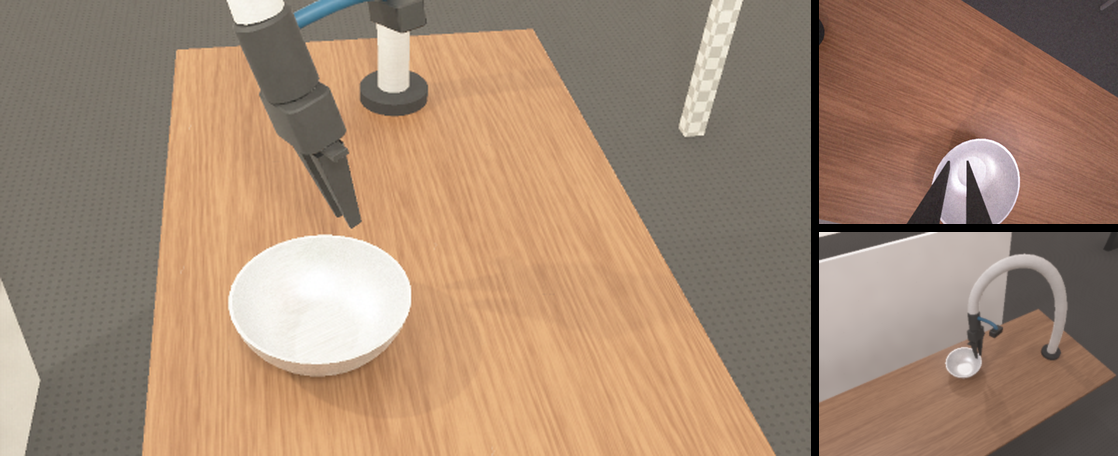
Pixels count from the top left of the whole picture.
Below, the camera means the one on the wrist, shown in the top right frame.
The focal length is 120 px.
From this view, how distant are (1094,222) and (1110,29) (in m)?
2.151

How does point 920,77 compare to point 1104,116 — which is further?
point 1104,116

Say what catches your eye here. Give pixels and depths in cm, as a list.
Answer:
- bowl [989, 178]: 26.4 cm

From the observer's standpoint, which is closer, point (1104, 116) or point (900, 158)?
point (900, 158)

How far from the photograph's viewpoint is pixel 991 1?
41.88 inches

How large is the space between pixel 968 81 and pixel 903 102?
0.147m

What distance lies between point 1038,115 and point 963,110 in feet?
0.672

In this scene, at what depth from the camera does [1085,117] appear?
13.54 inches

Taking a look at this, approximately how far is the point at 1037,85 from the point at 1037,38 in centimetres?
118.1

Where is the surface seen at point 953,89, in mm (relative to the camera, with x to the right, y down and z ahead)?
(-35, -52, 264)

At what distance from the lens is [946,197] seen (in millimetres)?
224

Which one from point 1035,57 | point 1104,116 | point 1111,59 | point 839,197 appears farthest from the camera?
point 1111,59

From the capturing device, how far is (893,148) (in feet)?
0.759

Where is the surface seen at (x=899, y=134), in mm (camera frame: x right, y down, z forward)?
(-141, 45, 235)

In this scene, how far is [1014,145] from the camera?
289 millimetres

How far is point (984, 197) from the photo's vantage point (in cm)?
24.9

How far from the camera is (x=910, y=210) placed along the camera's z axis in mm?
232

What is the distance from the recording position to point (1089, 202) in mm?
330
